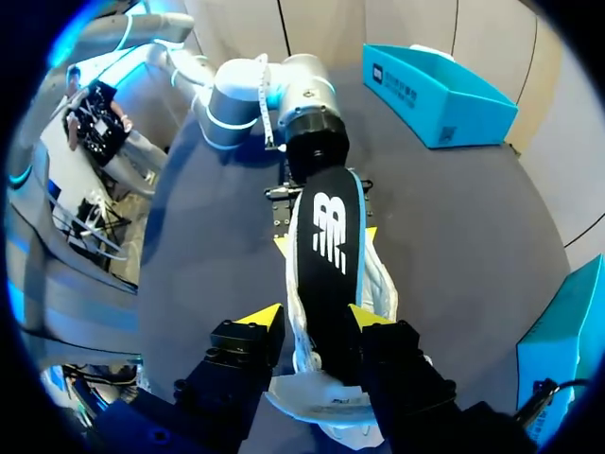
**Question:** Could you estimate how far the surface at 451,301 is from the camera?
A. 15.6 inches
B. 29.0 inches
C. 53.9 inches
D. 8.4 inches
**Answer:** D. 8.4 inches

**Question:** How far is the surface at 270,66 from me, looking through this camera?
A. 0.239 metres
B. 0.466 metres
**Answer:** A. 0.239 metres

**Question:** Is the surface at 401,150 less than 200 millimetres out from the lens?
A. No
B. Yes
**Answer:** A. No

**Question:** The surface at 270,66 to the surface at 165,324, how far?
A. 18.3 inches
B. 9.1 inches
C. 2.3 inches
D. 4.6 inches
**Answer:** A. 18.3 inches

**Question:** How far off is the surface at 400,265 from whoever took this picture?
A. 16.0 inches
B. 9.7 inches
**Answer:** B. 9.7 inches

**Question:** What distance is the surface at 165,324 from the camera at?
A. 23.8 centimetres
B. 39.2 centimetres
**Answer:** A. 23.8 centimetres

